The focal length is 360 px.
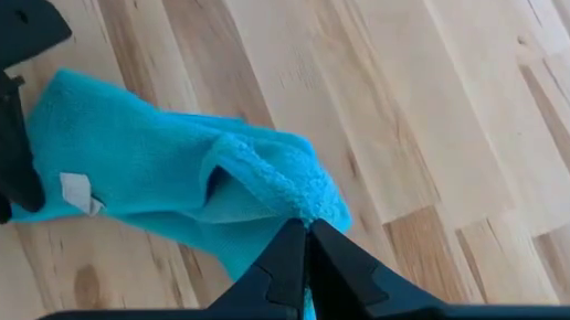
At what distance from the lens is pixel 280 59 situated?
257 mm

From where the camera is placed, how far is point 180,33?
25.7 centimetres

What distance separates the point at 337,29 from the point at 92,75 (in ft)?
0.582

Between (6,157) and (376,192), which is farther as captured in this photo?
(376,192)

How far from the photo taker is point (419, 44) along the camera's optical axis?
0.862 ft

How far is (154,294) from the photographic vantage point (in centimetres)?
22.9

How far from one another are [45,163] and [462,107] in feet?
0.902

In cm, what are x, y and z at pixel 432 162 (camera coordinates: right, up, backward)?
(10.1, -0.2, -24.9)

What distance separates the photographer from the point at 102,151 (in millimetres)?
201

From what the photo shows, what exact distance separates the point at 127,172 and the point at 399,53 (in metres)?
0.199

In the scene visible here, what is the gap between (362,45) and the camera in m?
0.261

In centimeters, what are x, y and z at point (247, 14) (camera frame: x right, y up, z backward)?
(-2.7, 10.5, -26.1)

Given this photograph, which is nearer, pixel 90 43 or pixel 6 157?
pixel 6 157

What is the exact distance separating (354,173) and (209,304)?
5.10 inches

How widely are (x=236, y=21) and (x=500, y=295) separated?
260mm

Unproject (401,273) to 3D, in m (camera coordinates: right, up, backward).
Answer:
(0.077, -0.075, -0.237)

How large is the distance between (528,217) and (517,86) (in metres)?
0.092

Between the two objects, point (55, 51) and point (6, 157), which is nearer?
point (6, 157)

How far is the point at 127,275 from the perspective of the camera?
23.0 cm

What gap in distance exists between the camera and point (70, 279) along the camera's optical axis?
228 mm

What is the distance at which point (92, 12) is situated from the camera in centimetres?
25.7
